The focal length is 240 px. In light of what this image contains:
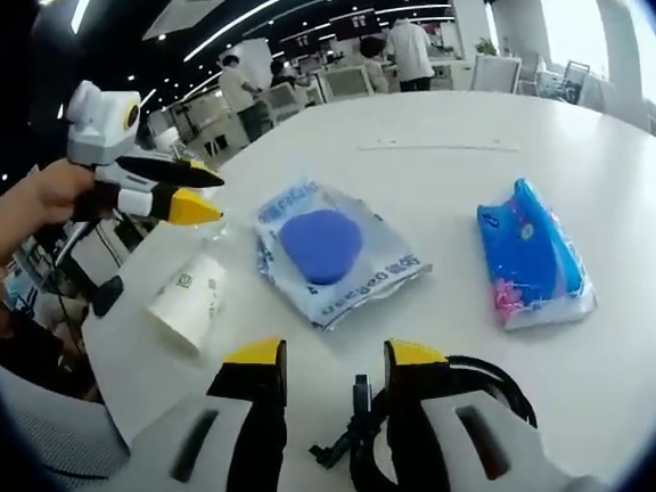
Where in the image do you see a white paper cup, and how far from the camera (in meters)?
(190, 301), 0.184 meters

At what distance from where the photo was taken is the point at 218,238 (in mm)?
339

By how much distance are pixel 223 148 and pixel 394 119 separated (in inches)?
184.72

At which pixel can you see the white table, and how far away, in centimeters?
(445,186), 27.1 centimeters

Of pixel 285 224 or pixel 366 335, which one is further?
pixel 285 224

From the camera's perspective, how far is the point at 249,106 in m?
2.936

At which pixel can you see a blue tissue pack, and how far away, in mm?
(530, 254), 145 mm

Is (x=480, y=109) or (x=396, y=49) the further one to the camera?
(x=396, y=49)

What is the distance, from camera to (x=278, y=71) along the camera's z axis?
2.321 meters

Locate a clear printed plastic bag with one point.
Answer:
(383, 277)

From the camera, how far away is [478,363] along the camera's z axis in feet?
0.397

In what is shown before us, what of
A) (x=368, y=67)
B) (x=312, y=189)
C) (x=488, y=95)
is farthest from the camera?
(x=368, y=67)

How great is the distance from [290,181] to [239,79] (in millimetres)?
3392

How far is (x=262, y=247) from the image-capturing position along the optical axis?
0.883 ft

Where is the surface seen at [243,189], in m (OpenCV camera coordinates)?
(-0.169, -0.111, 0.449)

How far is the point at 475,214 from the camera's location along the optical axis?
221 millimetres

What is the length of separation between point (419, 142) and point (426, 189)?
0.161 metres

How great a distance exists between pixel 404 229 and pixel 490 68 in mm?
1425

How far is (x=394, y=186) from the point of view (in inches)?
11.87

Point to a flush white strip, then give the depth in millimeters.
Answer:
(441, 146), 354 millimeters

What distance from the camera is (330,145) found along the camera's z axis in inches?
19.23

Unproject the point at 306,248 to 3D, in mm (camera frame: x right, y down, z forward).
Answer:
(-21, 3, 239)
